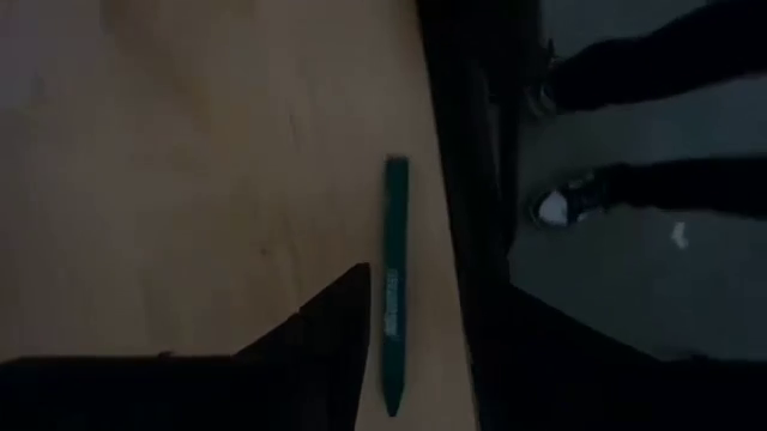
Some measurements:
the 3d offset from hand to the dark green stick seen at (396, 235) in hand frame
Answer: 7 millimetres to the left, 1 millimetre up, 37 millimetres forward.
